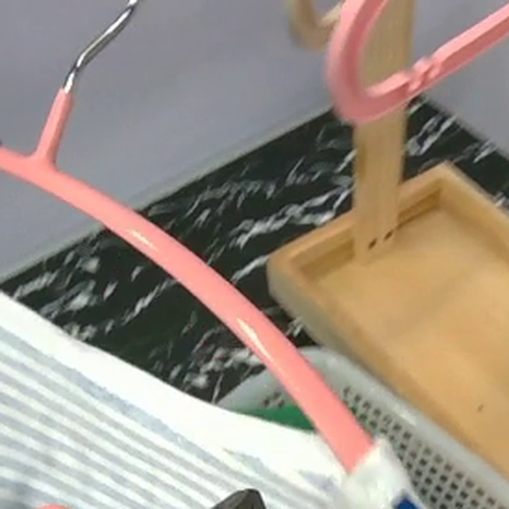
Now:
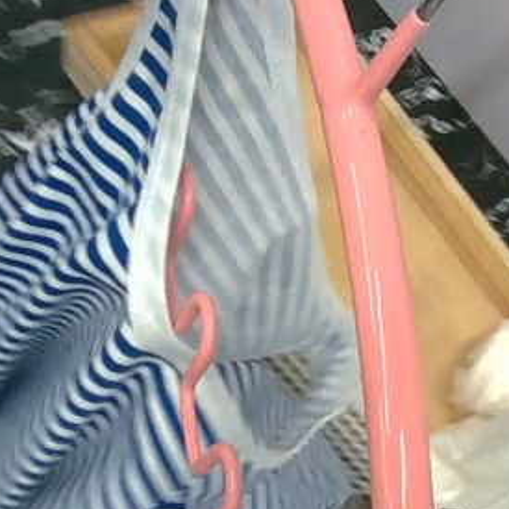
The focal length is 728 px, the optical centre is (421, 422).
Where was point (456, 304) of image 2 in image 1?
out of view
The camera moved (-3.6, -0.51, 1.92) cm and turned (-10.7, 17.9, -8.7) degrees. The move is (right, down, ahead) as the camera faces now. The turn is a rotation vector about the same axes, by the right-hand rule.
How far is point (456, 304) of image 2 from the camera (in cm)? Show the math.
In image 1: out of view, so can't triangulate
Depth by eye: about 70.1 cm
